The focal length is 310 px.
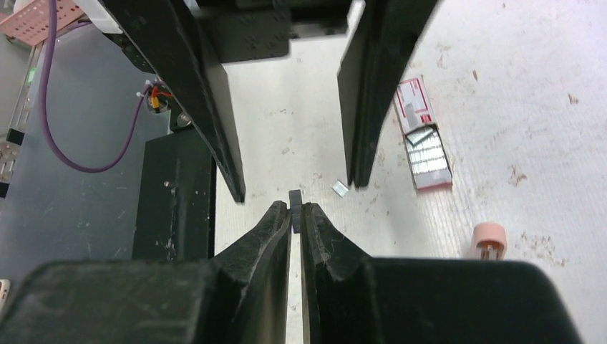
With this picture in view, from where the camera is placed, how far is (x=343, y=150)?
0.380 meters

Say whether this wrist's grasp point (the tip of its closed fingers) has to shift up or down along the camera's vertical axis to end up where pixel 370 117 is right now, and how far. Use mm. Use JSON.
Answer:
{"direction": "up", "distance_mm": 42}

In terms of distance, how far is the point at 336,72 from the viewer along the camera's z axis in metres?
0.423

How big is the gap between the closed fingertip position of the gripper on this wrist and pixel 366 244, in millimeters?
205

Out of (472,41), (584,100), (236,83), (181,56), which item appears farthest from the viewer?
(236,83)

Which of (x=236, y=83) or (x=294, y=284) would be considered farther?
(x=236, y=83)

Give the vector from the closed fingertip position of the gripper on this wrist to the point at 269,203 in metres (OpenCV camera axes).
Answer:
(-0.037, 0.022, 0.244)

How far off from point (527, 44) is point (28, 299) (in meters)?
0.440

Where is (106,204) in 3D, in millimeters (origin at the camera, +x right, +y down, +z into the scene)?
(-318, 54, 503)

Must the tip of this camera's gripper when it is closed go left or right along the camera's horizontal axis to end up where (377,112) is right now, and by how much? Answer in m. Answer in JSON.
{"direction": "right", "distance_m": 0.036}

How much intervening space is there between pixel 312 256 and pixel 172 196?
417 mm

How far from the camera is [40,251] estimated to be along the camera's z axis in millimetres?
529

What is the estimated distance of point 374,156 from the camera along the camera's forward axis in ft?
0.499

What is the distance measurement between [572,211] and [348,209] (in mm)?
204

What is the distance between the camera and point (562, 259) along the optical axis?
0.265 meters

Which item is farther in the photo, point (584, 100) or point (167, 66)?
point (584, 100)

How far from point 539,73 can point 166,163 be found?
49.5 centimetres

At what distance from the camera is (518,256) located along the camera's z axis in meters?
0.278

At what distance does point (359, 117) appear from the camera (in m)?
0.140

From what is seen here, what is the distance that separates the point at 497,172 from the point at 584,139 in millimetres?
79

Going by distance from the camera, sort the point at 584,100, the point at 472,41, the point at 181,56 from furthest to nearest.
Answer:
the point at 472,41, the point at 584,100, the point at 181,56

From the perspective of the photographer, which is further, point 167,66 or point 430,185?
point 430,185

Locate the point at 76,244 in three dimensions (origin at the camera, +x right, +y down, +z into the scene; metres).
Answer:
(-0.365, 0.118, 0.499)

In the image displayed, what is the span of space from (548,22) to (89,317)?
0.460 meters

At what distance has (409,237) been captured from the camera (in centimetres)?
31.8

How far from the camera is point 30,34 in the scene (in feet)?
2.544

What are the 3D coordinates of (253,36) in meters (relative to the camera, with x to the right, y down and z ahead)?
(-0.023, -0.064, 0.146)
